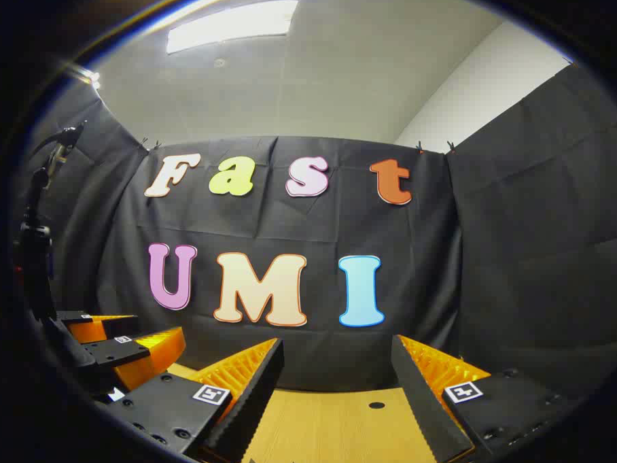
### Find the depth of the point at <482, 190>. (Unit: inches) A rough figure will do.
Its depth is about 30 inches.

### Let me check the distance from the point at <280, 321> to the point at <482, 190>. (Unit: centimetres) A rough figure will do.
That's roughly 109 centimetres.

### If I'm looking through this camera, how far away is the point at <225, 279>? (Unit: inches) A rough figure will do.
Somewhere near 32 inches.

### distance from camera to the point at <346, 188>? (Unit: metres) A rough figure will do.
Its depth is about 0.95 metres.

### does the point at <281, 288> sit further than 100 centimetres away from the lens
no

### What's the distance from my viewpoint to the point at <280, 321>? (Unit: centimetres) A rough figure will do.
75 centimetres, roughly.

